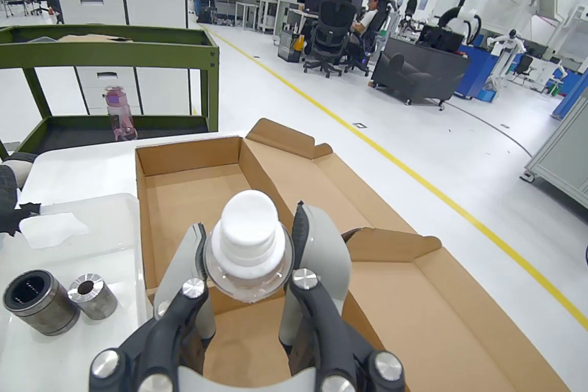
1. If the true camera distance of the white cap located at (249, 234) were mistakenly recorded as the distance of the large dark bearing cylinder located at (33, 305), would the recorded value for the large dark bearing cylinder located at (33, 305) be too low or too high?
too low
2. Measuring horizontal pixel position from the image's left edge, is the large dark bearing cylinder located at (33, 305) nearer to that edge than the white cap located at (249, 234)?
yes
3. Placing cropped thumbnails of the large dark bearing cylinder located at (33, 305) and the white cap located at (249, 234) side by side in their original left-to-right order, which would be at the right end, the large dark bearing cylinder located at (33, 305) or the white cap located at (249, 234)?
the white cap
